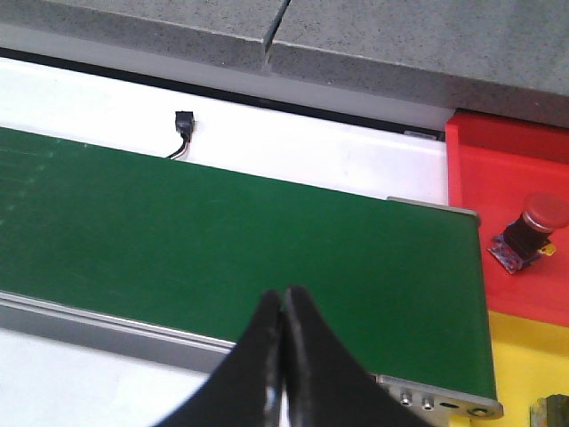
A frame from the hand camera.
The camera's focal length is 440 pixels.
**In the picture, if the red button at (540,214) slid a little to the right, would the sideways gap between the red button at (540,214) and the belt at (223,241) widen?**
yes

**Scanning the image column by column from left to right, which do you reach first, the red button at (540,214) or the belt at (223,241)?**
the belt

